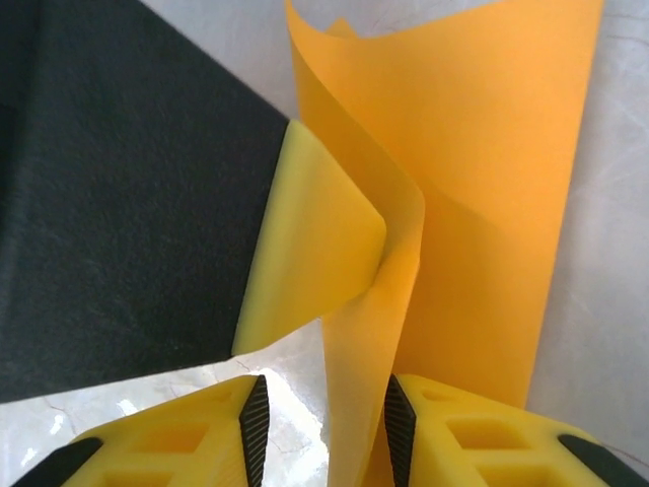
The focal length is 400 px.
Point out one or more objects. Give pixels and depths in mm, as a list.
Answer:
- paper (488,183): 94 mm

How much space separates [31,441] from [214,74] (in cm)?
18.8

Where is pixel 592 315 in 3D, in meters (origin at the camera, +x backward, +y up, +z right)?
(-0.083, -0.015, 0.057)

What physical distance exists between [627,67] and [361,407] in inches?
3.86

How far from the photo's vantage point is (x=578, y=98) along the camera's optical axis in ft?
0.289

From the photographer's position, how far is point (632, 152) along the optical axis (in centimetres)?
8.4

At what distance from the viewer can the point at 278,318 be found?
61 mm

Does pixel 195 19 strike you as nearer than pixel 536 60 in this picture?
No

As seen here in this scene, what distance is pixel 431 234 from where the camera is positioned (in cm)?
10.0

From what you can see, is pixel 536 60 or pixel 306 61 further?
pixel 306 61

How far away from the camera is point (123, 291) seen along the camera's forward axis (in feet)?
0.165

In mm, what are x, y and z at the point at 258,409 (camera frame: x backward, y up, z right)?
(-83, -34, -13)

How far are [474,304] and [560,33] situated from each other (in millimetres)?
65

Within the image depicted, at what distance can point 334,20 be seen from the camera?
0.127 metres

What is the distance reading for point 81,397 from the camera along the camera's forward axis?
0.155 m

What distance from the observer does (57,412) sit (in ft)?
0.527

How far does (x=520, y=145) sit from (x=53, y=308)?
96 millimetres

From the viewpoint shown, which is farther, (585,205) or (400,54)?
(400,54)
